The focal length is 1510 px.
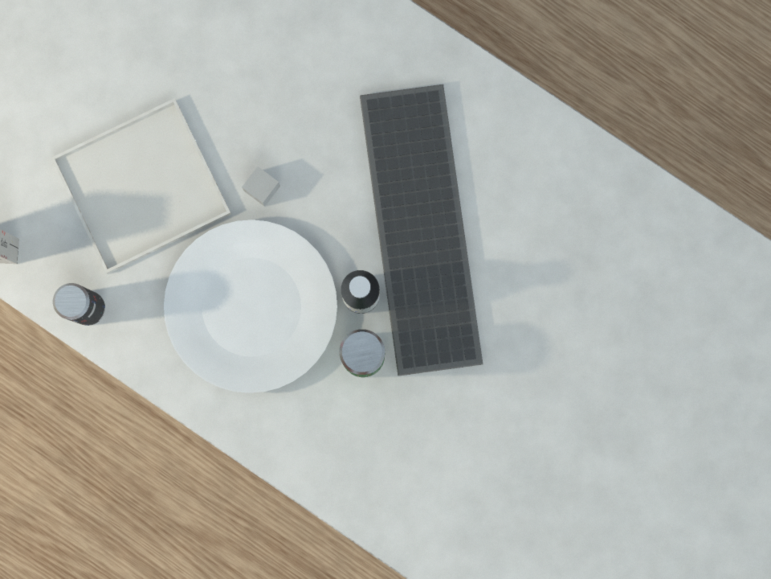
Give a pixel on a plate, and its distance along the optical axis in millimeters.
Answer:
(250,306), 2305 millimeters

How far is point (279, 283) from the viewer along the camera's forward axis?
2308 millimetres

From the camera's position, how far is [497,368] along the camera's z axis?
90.60 inches

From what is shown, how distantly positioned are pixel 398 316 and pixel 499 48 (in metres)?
0.964

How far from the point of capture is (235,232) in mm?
2300

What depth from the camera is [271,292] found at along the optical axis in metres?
2.307

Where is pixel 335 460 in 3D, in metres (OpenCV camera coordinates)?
(-0.076, 0.258, 2.288)

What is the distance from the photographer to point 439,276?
7.544 feet

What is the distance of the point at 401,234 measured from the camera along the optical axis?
230.2 cm

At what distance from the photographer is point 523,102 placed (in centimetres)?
233.8

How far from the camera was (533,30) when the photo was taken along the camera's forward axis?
10.079 ft

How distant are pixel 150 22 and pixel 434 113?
1.520 feet

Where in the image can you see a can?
(362, 353)

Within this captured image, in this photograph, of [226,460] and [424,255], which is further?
[226,460]

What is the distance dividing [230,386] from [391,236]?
333mm

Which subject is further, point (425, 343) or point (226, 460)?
point (226, 460)

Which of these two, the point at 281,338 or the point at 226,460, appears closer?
the point at 281,338

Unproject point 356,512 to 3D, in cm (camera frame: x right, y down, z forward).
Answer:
(-4.4, 33.6, 228.1)

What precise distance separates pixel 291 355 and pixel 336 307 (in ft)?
0.329
